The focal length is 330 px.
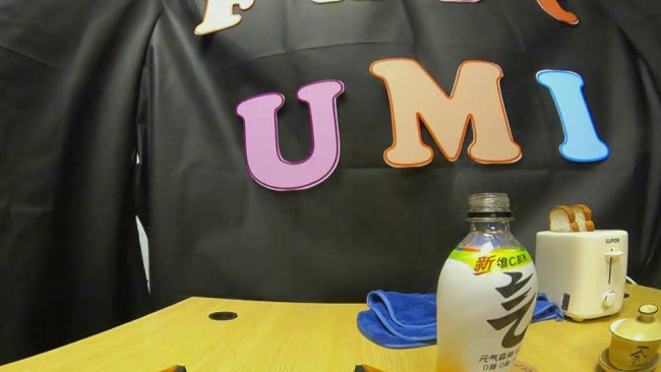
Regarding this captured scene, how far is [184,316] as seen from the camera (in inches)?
21.12

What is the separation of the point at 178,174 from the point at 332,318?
1.957ft

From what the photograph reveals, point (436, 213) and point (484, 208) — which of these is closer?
point (484, 208)

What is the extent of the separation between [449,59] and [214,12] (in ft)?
2.774

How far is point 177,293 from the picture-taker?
75.9 centimetres

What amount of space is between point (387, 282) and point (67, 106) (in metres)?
0.980

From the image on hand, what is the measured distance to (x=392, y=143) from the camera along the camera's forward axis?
2.719 ft

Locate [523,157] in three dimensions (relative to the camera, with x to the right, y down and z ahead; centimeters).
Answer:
(52.9, -10.8, 78.2)

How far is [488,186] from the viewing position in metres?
0.788

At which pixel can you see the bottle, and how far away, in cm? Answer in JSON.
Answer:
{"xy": [486, 310], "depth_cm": 15.5}

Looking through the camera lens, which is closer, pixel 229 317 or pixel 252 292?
pixel 229 317

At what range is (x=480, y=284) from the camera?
16.1cm

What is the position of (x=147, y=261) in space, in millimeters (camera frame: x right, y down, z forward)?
(-495, 225, 765)

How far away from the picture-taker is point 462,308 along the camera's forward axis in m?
0.164

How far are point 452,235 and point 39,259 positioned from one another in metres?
0.987

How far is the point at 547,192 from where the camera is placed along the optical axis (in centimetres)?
76.0

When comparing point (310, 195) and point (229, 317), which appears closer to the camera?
point (229, 317)

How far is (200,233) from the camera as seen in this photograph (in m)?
0.816
